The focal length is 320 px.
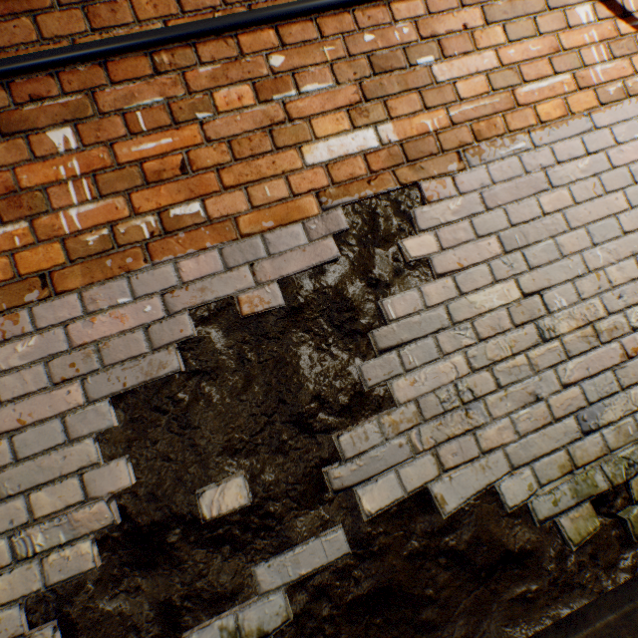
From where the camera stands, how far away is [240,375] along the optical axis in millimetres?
1076

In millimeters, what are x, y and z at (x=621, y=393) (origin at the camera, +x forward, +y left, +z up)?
(1229, -1165, -286)

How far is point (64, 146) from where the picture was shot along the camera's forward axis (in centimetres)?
108

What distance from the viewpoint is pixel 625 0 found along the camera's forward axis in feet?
4.73

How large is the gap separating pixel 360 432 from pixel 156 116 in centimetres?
131

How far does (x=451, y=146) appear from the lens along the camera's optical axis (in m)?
1.27

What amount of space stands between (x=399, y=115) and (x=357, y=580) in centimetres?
168

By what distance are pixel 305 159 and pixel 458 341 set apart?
886mm

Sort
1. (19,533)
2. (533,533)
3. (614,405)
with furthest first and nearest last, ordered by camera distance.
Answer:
(614,405)
(533,533)
(19,533)

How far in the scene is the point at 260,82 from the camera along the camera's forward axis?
119 centimetres

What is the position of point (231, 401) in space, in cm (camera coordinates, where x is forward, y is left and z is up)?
(106, 29, -27)

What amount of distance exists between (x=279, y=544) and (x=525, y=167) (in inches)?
66.2

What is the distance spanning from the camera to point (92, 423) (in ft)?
3.26

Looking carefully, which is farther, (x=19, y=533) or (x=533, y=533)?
(x=533, y=533)

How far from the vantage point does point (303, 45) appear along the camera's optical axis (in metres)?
1.22

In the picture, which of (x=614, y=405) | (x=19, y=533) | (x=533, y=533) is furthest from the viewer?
(x=614, y=405)

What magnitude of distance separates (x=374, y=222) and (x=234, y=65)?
30.5 inches

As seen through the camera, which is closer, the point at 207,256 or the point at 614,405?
the point at 207,256

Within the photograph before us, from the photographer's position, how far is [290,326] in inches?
43.9

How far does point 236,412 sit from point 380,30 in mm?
1556

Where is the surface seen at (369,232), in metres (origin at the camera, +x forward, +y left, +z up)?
(1.19, -0.19, 0.32)

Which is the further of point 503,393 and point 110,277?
point 503,393

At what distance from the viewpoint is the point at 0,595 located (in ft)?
3.03
